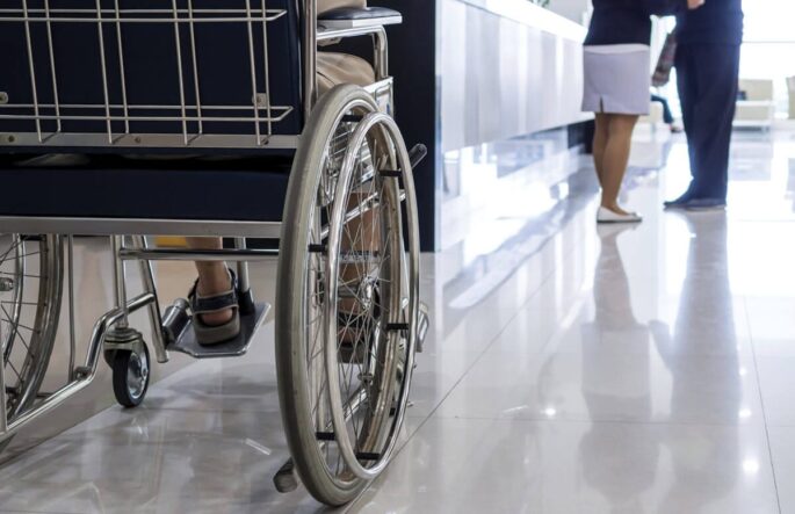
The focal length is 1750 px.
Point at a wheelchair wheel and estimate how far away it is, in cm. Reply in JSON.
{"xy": [346, 295], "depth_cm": 279.4}
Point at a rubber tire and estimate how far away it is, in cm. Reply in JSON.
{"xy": [294, 301], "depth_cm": 239.2}
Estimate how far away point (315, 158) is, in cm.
241.6
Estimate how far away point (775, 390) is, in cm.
323.0
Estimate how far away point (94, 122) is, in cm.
257.3
